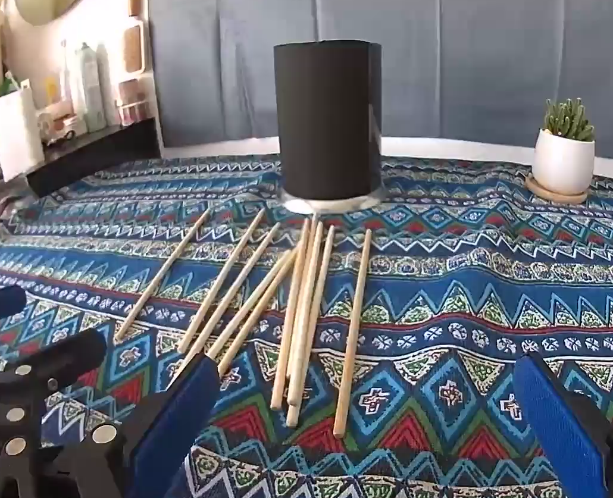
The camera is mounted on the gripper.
### i need the depth for pixel 493,183
Round it.
38 cm

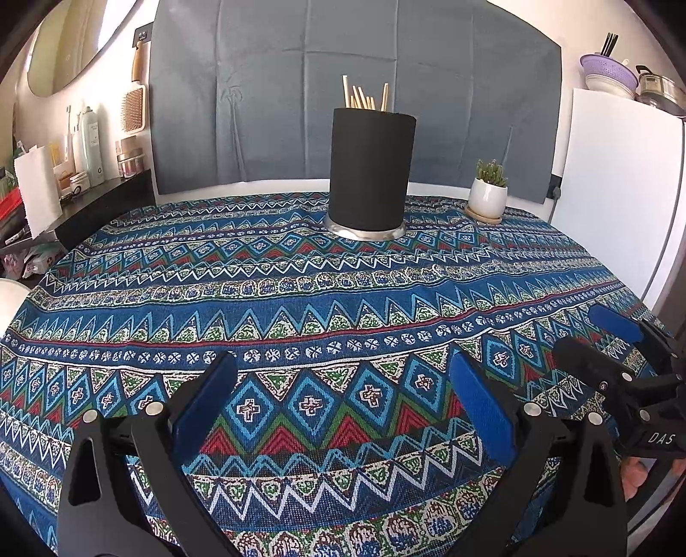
### i need the depth for pixel 297,173
Round it.
58 cm

